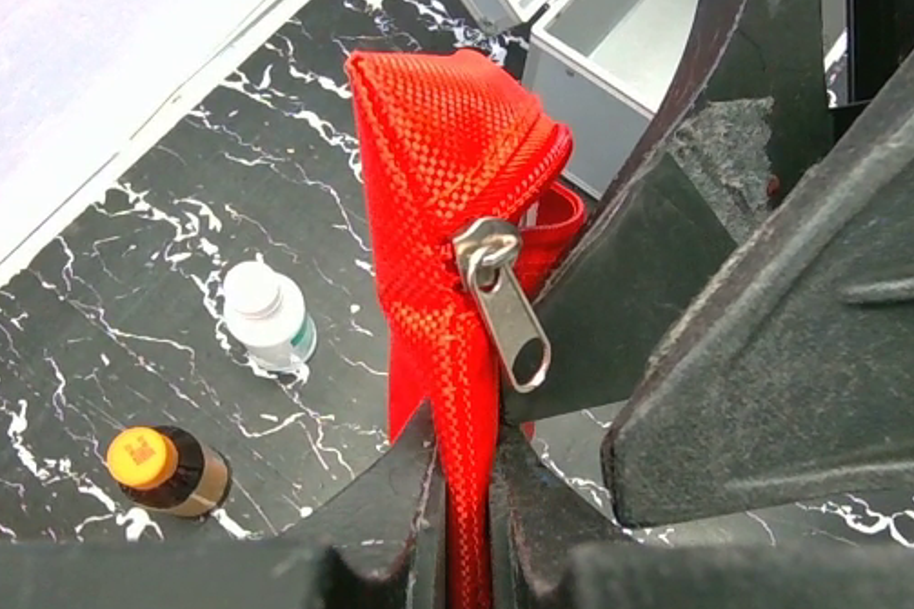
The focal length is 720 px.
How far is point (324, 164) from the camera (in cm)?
52.0
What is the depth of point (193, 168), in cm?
51.0
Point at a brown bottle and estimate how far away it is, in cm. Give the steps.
Pixel: (158, 464)
Opposite edges: (149, 507), (187, 433)
Size in pixels = √((187 - 149)² + (507 - 433)²) = 83 px
Actual size ≈ 4.2 cm
Depth = focal length · actual size / size in pixels = 720 · 4.2 / 83 = 36.4 cm
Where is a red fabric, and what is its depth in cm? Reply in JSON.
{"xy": [462, 146], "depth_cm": 9.3}
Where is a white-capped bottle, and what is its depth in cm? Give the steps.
Pixel: (264, 311)
Opposite edges: (235, 337), (303, 302)
Size in pixels = √((303 - 235)² + (337 - 302)²) = 76 px
Actual size ≈ 4.3 cm
Depth = focal length · actual size / size in pixels = 720 · 4.3 / 76 = 40.7 cm
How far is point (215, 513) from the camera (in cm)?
43.3
